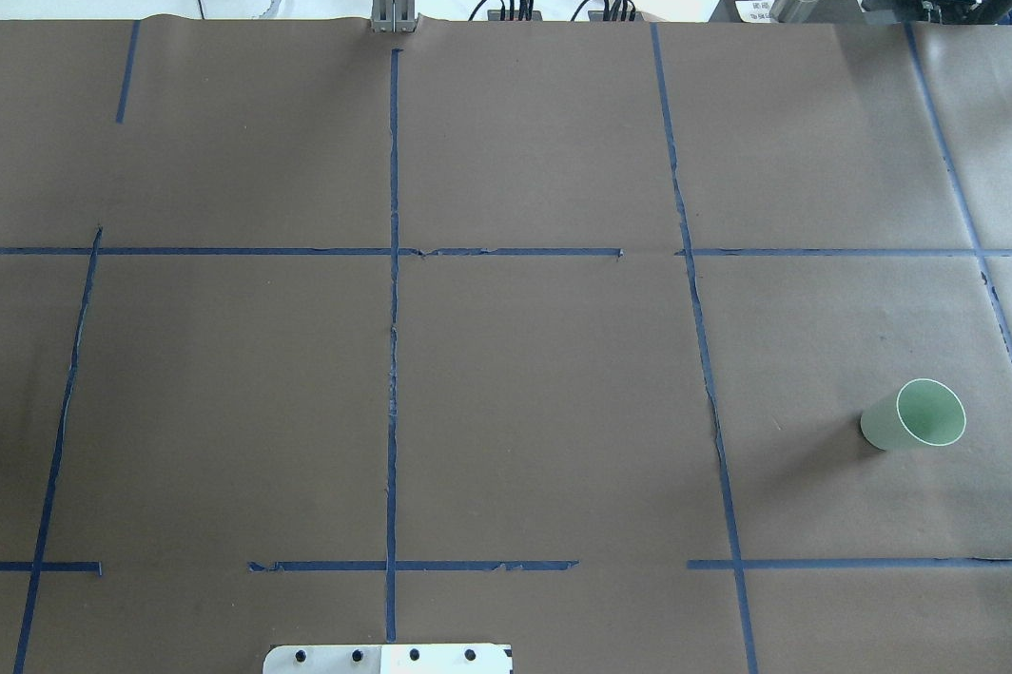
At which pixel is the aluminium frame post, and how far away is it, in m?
(392, 10), 0.990 m
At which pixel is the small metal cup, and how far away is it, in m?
(790, 7), 1.074 m
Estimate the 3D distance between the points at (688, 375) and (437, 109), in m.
0.517
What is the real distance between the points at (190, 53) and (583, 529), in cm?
88.6
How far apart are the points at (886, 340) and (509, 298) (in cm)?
49.0
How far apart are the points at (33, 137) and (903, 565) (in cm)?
126.0
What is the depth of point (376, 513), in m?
0.780
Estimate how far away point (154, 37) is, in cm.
101.3
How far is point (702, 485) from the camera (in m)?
0.790
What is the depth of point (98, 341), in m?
0.852
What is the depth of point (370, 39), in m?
1.024
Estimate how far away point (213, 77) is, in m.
0.994
